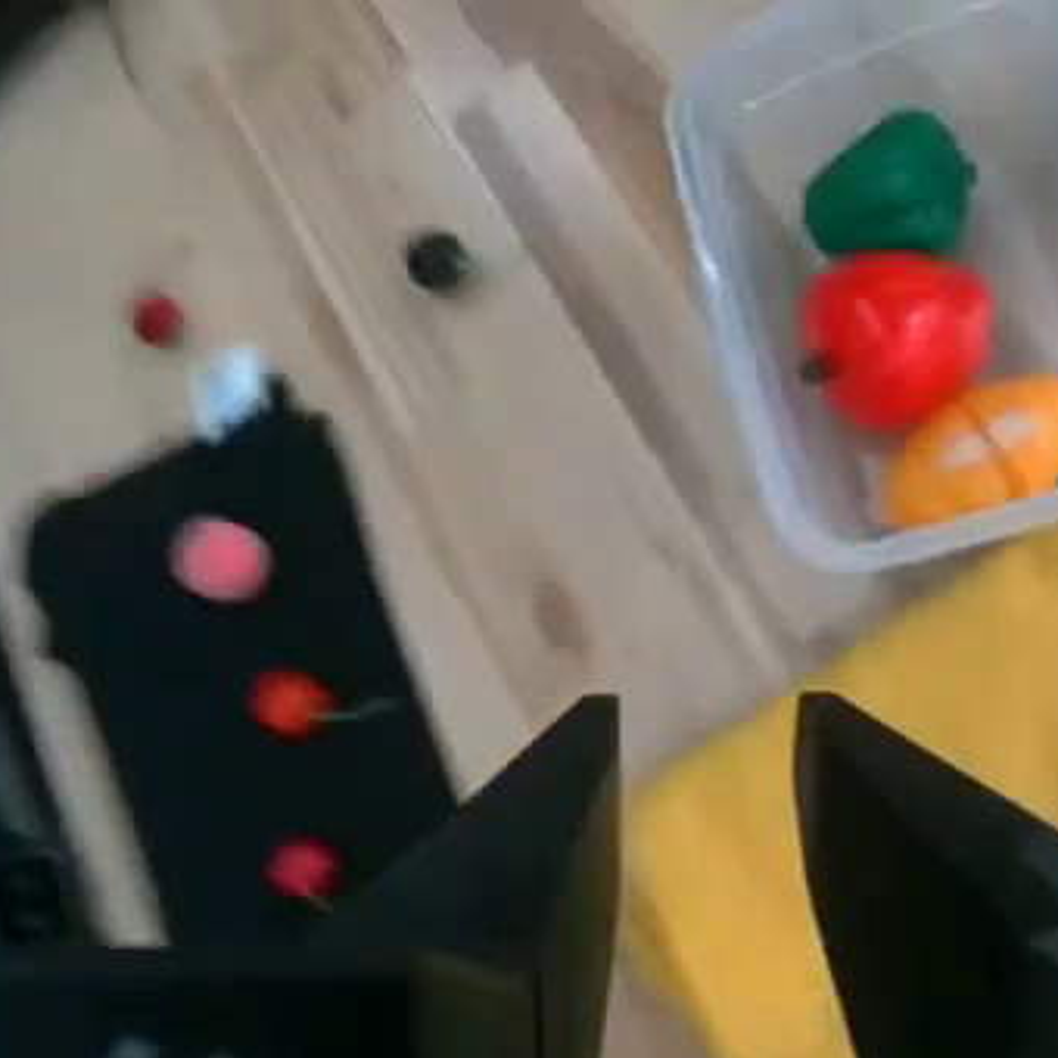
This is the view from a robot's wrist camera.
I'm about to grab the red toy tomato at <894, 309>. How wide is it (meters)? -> 0.059 meters
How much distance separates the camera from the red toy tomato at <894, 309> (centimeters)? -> 30.7 centimeters
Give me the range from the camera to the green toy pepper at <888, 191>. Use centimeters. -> 32.3 centimeters
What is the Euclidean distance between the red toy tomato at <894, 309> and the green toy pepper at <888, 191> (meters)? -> 0.045 meters
